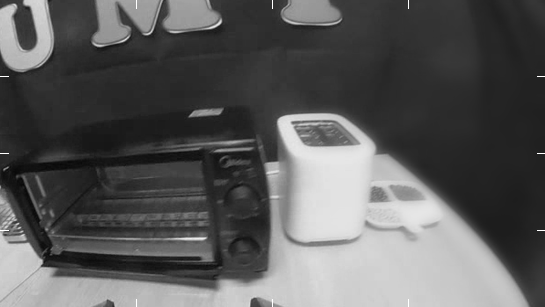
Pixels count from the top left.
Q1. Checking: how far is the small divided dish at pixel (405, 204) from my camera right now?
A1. 0.473 m

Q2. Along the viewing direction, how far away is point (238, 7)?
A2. 0.627 m

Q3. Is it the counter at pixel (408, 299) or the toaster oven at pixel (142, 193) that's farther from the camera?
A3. The toaster oven

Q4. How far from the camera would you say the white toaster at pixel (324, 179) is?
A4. 0.375 m

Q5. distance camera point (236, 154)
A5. 0.280 m

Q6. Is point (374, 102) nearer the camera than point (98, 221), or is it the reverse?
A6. Point (98, 221)

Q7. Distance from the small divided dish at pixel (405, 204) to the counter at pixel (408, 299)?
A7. 0.202 m

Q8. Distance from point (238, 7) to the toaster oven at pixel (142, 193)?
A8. 0.523 m

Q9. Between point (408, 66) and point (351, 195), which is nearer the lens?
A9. Point (351, 195)

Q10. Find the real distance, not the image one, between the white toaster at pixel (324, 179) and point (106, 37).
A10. 0.647 m

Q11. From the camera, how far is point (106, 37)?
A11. 0.621 m

